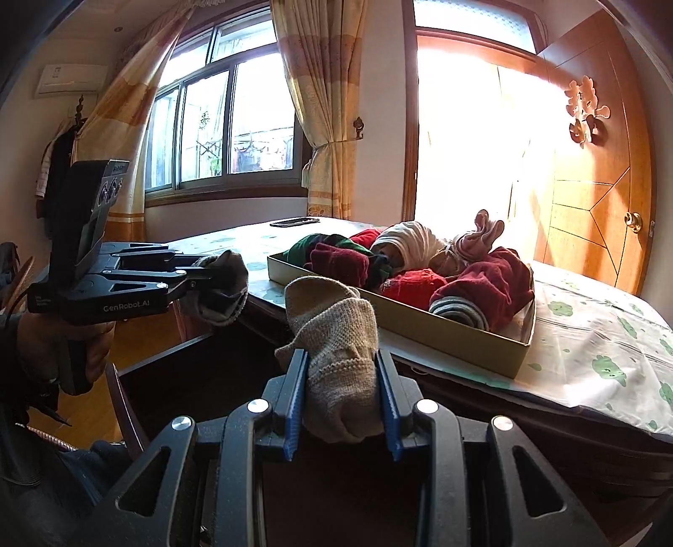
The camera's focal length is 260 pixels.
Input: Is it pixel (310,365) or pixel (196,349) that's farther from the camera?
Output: pixel (196,349)
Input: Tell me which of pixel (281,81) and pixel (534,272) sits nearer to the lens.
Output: pixel (534,272)
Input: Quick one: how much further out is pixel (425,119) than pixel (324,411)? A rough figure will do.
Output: 101 cm
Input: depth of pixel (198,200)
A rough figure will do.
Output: 142 cm
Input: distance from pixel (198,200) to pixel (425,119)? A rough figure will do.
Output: 144 cm
